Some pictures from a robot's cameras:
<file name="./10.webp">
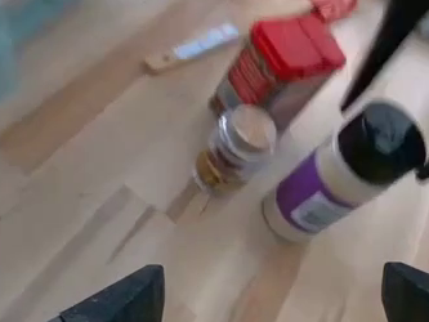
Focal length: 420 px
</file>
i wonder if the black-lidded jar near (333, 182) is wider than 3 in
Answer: no
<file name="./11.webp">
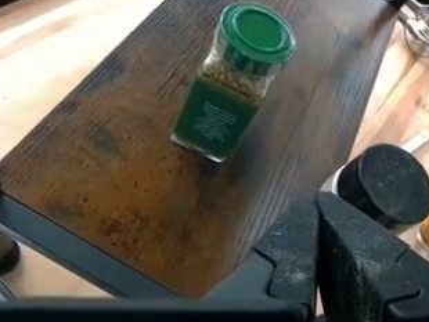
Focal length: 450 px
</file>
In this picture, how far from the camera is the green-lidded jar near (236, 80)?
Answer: 9.8 in
